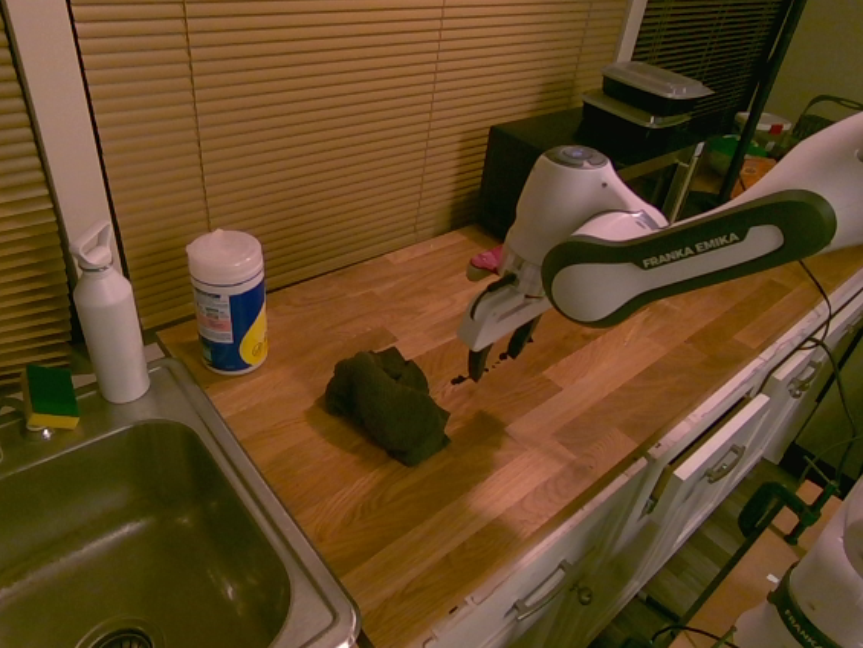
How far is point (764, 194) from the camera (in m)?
0.513
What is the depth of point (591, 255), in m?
0.592
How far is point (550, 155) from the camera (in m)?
0.683
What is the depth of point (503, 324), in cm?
77.5
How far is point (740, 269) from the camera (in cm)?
52.9
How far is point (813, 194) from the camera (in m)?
0.492
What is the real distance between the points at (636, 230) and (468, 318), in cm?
22.6
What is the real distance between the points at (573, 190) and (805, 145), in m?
0.211
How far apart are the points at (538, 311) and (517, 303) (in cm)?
7.8
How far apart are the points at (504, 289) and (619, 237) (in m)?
0.175
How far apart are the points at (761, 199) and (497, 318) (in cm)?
32.2
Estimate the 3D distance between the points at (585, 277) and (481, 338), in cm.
19.4
